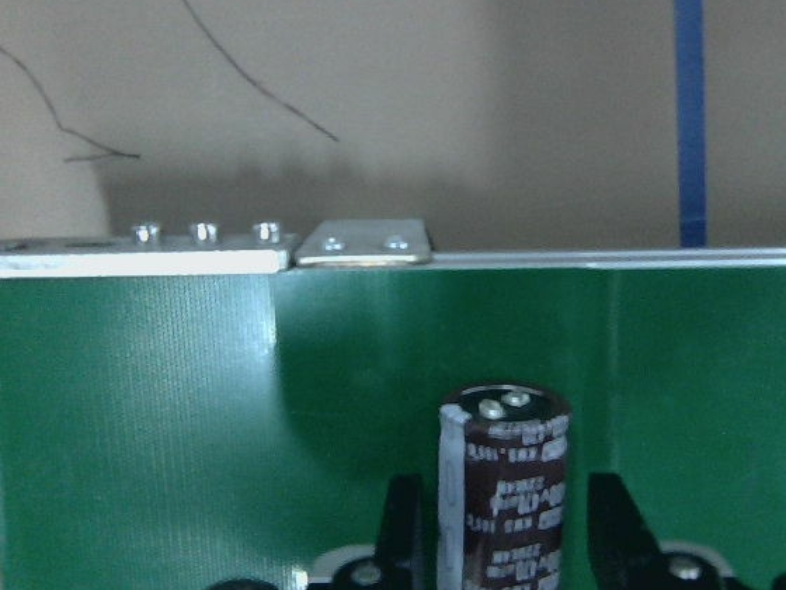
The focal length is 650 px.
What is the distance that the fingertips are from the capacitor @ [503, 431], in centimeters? 3.7
